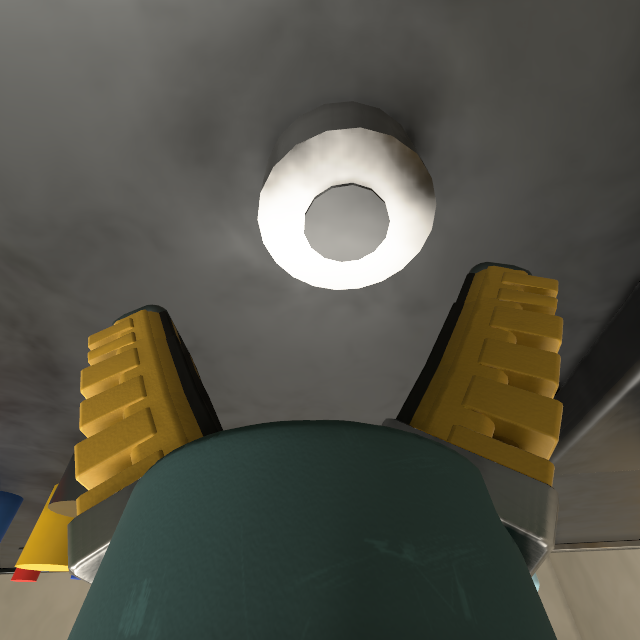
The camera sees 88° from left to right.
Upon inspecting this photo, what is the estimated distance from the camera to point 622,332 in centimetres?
20.9

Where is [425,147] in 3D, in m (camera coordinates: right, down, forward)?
(0.045, -0.074, 0.141)

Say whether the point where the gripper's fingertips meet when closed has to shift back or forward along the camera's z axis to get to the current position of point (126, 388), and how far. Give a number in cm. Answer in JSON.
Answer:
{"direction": "back", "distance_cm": 3.7}

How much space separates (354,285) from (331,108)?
71mm

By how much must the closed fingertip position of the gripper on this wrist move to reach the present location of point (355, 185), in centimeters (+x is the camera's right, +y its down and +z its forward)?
(1.4, -5.0, 0.0)

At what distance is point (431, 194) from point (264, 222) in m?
0.064

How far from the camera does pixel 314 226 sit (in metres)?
0.130

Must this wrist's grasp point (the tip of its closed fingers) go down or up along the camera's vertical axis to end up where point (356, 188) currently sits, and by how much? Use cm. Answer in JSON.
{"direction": "up", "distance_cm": 4.9}

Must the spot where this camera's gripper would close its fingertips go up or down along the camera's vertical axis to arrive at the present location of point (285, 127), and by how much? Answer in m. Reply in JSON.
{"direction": "up", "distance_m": 0.081}

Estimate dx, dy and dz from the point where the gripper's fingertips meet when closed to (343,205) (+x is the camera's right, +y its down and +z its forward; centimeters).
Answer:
(1.0, -4.5, 0.5)

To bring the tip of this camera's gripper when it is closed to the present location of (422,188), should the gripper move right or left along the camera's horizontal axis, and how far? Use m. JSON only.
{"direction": "right", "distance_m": 0.039}

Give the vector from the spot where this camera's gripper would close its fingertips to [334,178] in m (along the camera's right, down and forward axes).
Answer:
(0.006, -0.053, 0.000)

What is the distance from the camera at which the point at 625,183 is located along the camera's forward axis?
6.08 inches

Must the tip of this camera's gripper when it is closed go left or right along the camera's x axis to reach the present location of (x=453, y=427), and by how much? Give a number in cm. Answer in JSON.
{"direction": "right", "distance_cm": 2.5}

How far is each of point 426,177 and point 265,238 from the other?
0.215 ft

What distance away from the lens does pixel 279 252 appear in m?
0.141

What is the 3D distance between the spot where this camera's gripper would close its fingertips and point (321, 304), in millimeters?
92

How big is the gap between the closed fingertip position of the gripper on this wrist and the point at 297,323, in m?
0.105

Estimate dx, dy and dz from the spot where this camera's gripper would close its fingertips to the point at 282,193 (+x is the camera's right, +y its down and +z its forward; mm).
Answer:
(-13, -49, 4)

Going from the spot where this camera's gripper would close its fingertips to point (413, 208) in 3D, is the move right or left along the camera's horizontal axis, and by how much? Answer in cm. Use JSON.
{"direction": "right", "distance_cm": 3.7}
